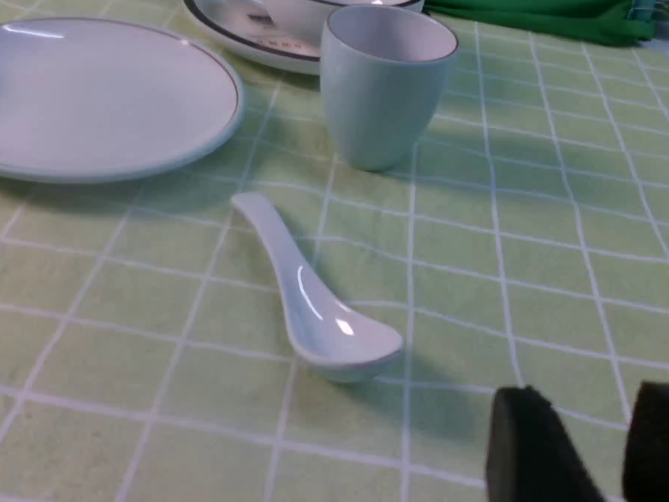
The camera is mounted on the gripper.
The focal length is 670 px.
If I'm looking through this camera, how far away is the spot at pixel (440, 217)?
15.0 inches.
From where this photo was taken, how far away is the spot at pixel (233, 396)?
10.6 inches.
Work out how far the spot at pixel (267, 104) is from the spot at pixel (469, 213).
6.0 inches.
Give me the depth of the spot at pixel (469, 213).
15.3 inches.
